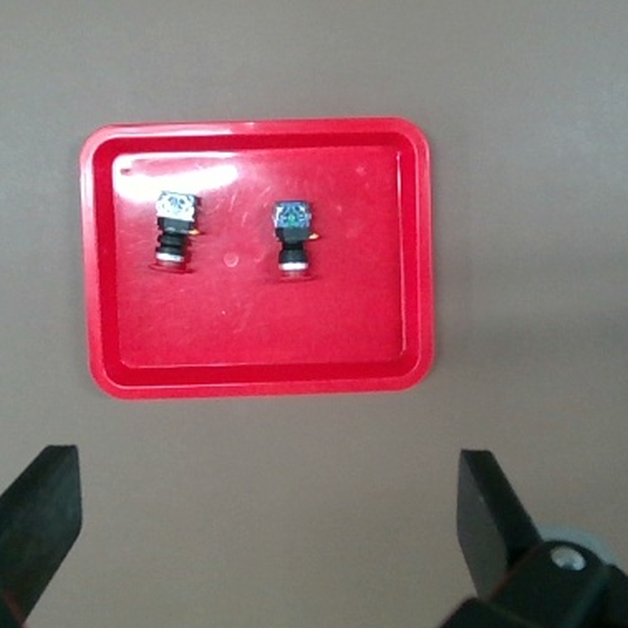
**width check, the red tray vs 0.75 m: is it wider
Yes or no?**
No.

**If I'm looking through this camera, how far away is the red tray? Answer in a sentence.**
The red tray sits about 0.648 m away.

